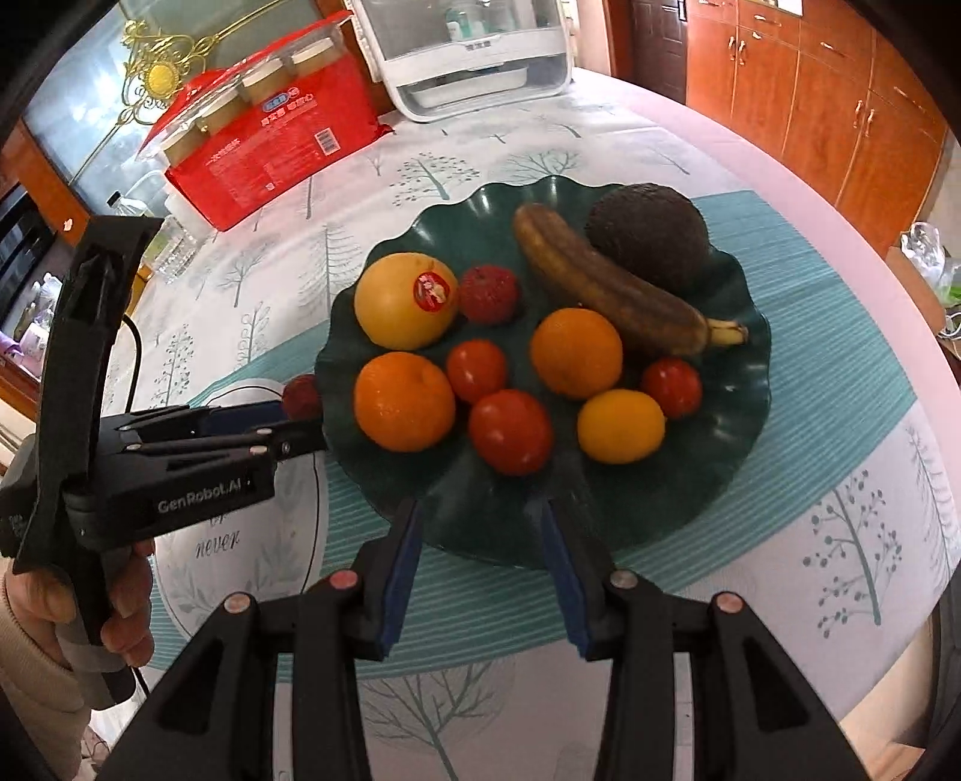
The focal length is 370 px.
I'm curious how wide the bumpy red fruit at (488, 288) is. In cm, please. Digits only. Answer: 3.0
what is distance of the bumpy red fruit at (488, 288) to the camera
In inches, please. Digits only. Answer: 6.9
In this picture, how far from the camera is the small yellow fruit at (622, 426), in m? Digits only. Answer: 0.135
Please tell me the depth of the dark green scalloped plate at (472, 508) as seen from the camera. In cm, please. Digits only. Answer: 14.6
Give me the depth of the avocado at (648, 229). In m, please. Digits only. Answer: 0.148
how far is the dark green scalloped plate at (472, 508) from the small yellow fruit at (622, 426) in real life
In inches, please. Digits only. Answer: 2.7
